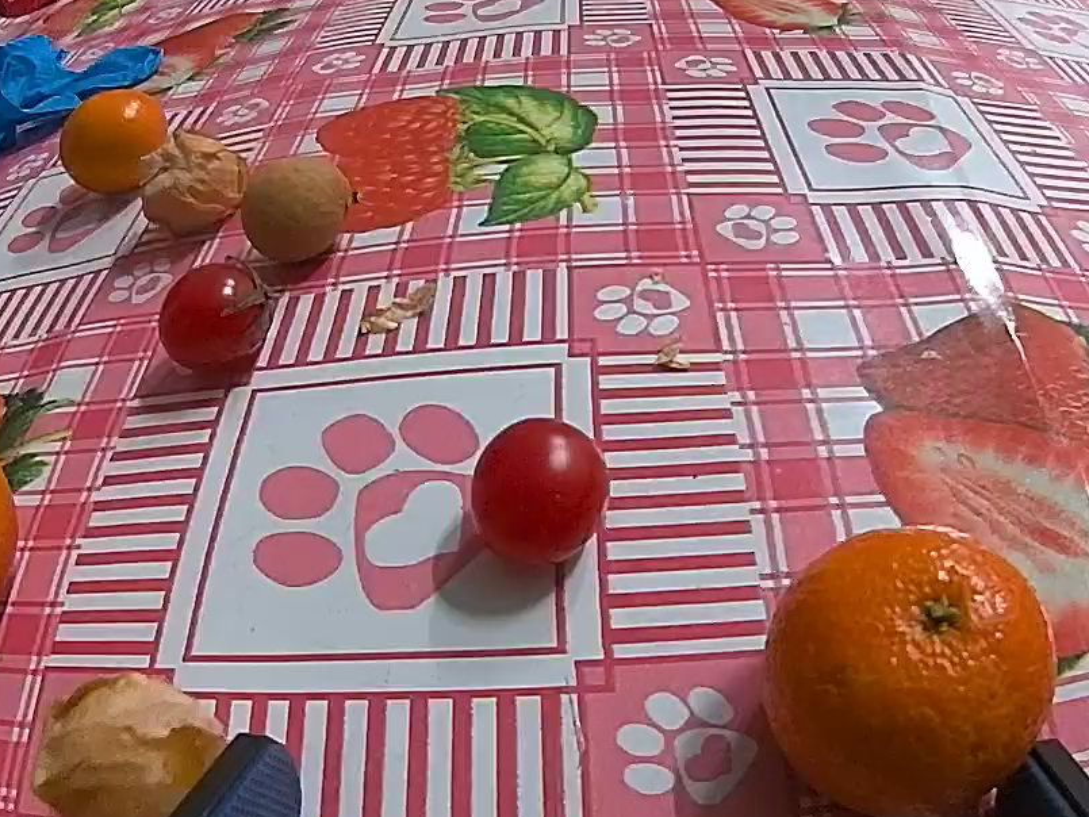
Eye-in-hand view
Question: Does the cherry tomato at (541, 475) sit sideways between the mandarin at (909, 664) and the image's left edge?
Answer: Yes.

Question: To push the small brown round fruit at (294, 213) away from the mandarin at (909, 664), which side of the small brown round fruit at (294, 213) does my hand go on, right or left, from the camera's view?
Answer: Right.

Question: Which is horizontally closer to the image's right edge, the cherry tomato at (541, 475) or the small brown round fruit at (294, 213)?
Answer: The cherry tomato.

Question: With depth measured from the camera, does `depth(the mandarin at (909, 664)) > depth(the small brown round fruit at (294, 213))` hold?
Answer: No.

